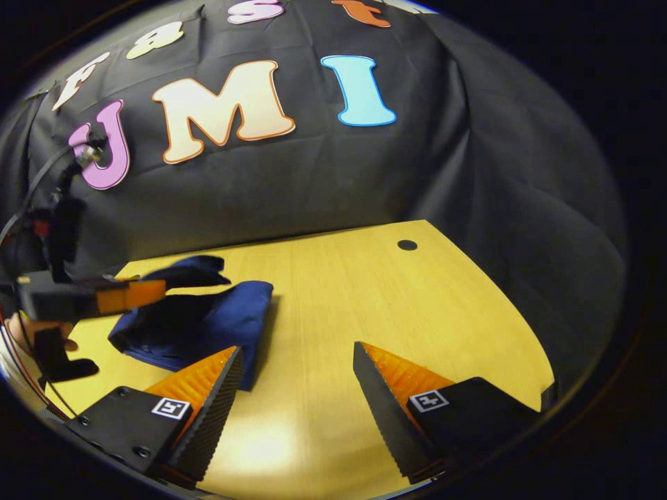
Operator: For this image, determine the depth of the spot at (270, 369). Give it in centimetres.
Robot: around 29.6 cm
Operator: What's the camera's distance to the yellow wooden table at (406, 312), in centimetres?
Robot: around 38.9 cm
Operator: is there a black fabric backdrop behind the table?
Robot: yes, black fabric
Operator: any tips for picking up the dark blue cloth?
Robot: Pinch it by an edge or fold and lift slowly, since it's soft and will change shape.
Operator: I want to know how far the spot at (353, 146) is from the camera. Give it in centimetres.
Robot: around 54.5 cm
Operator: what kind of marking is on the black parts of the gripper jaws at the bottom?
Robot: small black-and-white square tags
